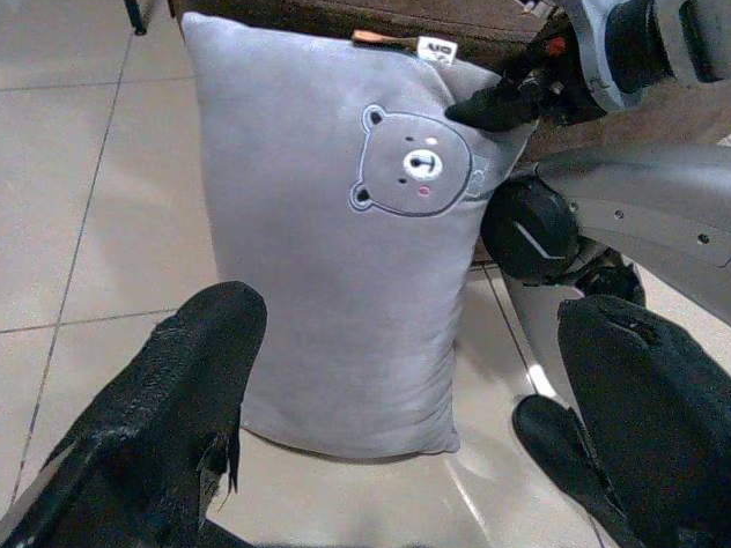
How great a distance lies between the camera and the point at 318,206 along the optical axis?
34.2 centimetres

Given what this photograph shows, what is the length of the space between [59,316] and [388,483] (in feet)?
1.578

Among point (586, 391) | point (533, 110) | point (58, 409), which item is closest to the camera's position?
point (586, 391)

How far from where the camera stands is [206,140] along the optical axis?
36.4 cm

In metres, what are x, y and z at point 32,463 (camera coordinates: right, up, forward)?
(-0.368, -0.210, 0.524)

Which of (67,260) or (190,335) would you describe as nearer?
(190,335)

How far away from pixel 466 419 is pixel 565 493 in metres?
0.150

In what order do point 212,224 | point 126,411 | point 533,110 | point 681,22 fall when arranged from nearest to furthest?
point 126,411 → point 681,22 → point 533,110 → point 212,224

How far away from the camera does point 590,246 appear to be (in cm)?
36.0

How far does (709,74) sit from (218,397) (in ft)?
0.893

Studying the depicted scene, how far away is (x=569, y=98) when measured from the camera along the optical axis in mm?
281

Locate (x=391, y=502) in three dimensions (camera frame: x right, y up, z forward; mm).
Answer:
(30, -256, 527)

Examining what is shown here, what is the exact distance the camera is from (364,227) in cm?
34.5

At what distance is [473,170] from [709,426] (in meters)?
0.287

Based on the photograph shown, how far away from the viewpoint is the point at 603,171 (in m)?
0.313

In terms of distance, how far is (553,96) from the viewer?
285 mm

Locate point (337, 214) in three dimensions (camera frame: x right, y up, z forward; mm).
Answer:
(-20, 43, 342)

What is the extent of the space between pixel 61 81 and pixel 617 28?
3.235 feet

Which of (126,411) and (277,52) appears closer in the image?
(126,411)

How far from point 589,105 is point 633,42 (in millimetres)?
42

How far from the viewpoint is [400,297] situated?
0.381m

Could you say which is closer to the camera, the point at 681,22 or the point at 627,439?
the point at 627,439

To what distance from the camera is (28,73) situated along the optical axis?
2.953 feet
